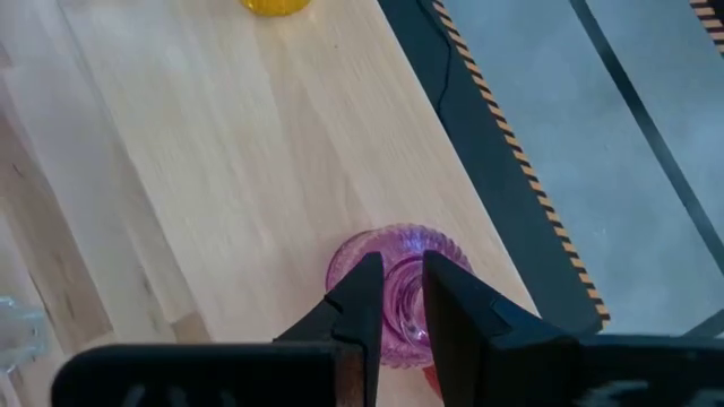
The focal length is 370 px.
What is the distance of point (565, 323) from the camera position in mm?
1298

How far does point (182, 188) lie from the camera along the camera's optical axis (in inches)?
8.93

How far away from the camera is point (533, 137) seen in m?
1.40

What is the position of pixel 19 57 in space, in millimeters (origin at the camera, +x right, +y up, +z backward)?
(-346, 145, -358)

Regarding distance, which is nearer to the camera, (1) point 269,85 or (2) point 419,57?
(1) point 269,85

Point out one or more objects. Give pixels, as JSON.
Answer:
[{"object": "pink vase", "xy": [398, 296]}]

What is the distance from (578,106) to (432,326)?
164.9 centimetres

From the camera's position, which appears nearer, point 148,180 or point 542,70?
point 148,180

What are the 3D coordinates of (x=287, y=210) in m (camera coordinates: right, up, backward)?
(-0.052, -0.004, -0.235)

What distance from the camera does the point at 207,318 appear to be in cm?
21.9

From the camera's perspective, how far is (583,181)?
1408 millimetres

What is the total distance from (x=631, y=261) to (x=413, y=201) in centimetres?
151.9

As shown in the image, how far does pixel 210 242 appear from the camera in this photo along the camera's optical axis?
22.5 cm

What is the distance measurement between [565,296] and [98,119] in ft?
4.69

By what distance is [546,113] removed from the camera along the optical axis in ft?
4.69

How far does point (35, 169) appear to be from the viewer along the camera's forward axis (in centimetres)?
34.7

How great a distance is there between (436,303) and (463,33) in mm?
1545

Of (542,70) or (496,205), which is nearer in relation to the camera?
(496,205)
